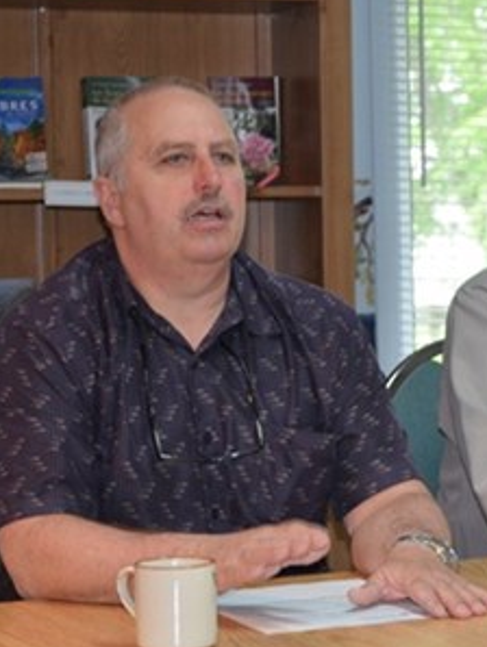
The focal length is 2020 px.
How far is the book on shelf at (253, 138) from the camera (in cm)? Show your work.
Endpoints: (249, 76), (252, 189)
Actual size ≈ 24.5 cm
Apparent size = √((252 - 249)² + (189 - 76)²) = 113 px
Depth = focal length · actual size / apparent size = 2020 · 24.5 / 113 = 438.0 cm
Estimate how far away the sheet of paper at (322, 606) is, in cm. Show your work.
Endpoints: (223, 618), (401, 602)
Actual size ≈ 19.8 cm
Apparent size = √((401 - 223)² + (618 - 602)²) = 179 px
Depth = focal length · actual size / apparent size = 2020 · 19.8 / 179 = 223.4 cm
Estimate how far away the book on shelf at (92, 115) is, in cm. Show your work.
Endpoints: (145, 77), (89, 177)
Actual size ≈ 24.4 cm
Apparent size = √((145 - 89)² + (177 - 77)²) = 115 px
Depth = focal length · actual size / apparent size = 2020 · 24.4 / 115 = 428.6 cm
